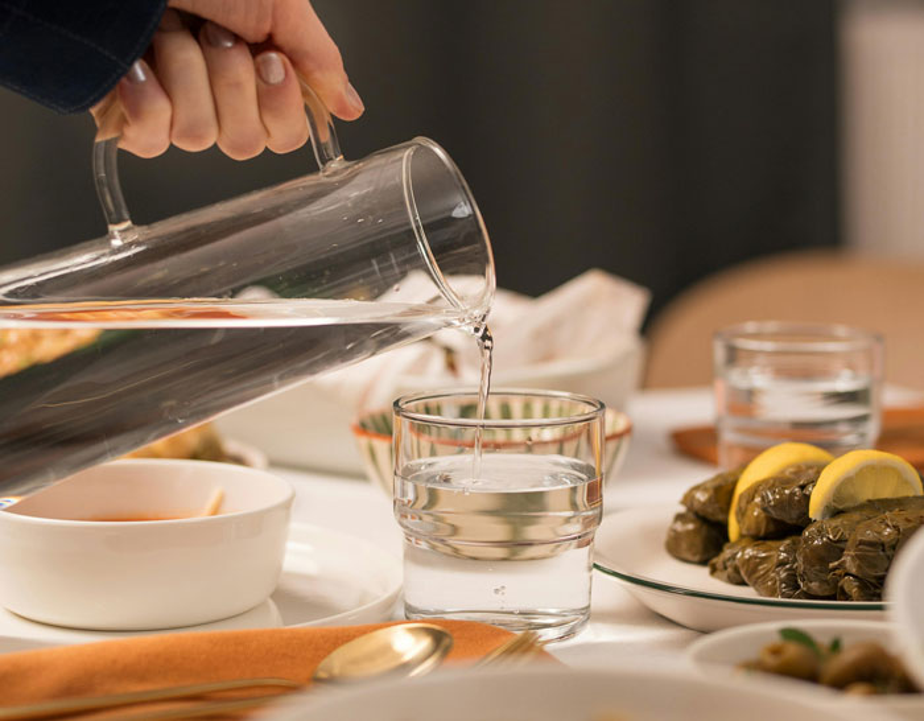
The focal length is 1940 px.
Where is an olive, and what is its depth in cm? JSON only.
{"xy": [859, 666], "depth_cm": 62.2}
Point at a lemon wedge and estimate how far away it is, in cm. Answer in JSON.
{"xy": [862, 481], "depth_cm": 79.5}
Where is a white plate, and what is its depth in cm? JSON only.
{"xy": [694, 583], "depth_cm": 83.3}
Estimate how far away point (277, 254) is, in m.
0.805
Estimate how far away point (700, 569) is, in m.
0.854
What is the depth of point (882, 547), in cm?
74.9
